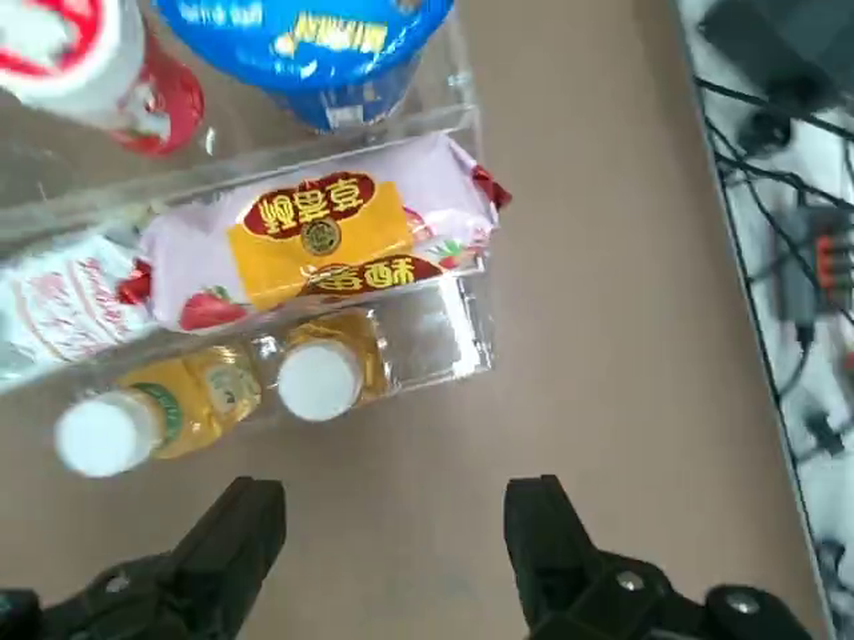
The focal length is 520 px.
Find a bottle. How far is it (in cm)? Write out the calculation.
Location: (167, 410)
Opposite edges: (141, 368), (171, 458)
Apparent span = sqrt((171 - 141)^2 + (458 - 368)^2) = 95 px
Real span ≈ 5.6 cm
Distance = focal length * real span / apparent span = 520 * 5.6 / 95 = 30.7 cm
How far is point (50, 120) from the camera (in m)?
0.390
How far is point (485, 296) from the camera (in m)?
0.417
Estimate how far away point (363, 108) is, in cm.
20.2
